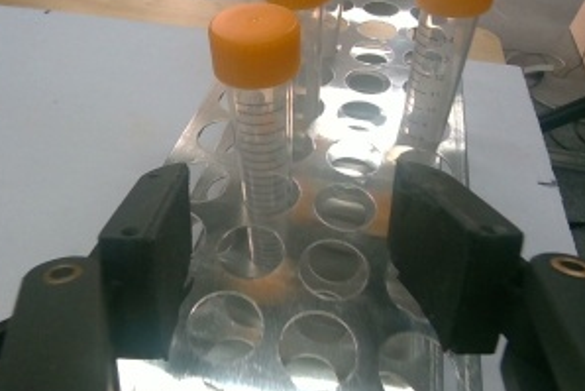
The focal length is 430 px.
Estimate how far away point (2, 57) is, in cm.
33.0
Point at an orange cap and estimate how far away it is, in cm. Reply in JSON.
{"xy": [254, 28], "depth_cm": 9.7}
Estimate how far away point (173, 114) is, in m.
0.282
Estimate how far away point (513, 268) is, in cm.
6.5
